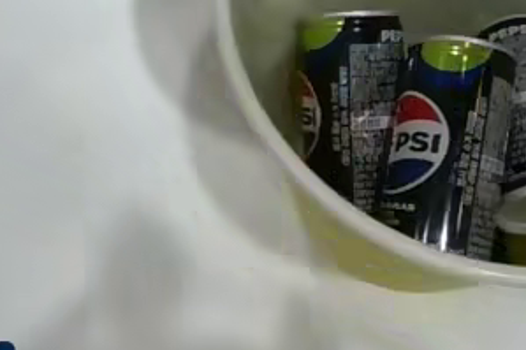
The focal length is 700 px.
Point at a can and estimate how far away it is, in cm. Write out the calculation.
Position in the image: (444, 160)
Endpoints: (391, 136), (504, 152)
Apparent span = √((504 − 391)² + (152 − 136)²) = 114 px
Actual span ≈ 5.0 cm
Depth = focal length × actual span ÷ apparent span = 700 × 5.0 ÷ 114 = 30.7 cm
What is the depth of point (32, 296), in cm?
42.7
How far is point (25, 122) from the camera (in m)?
0.463
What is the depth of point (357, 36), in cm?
33.2
